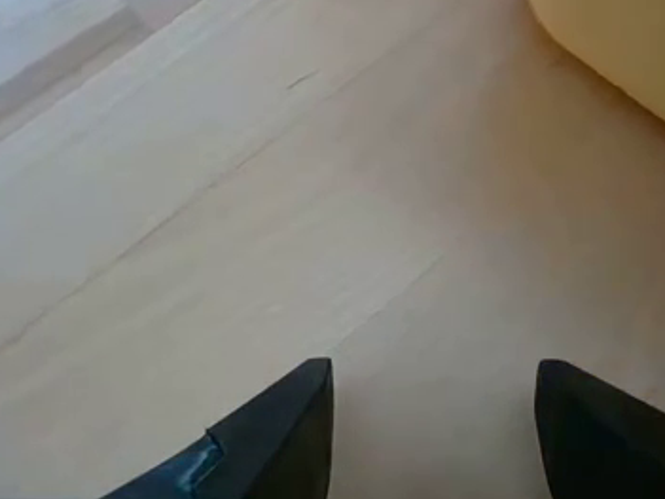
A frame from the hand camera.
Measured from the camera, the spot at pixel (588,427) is 0.079 meters away.
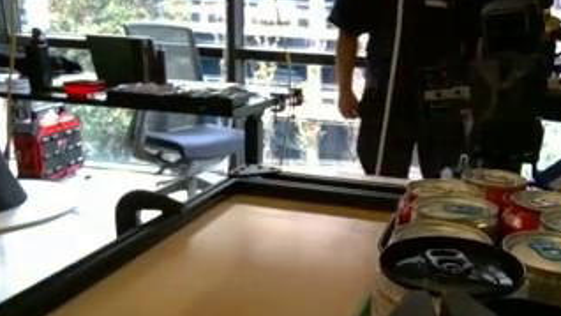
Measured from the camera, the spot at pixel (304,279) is 0.542 meters away.
